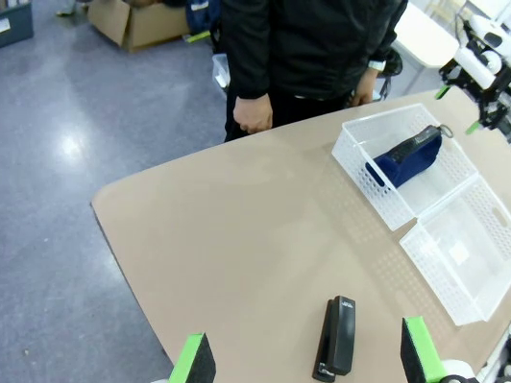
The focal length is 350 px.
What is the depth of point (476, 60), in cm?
41.1
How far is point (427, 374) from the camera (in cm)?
9.5
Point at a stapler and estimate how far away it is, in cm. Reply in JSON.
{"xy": [337, 338], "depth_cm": 43.4}
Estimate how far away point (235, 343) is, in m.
0.441
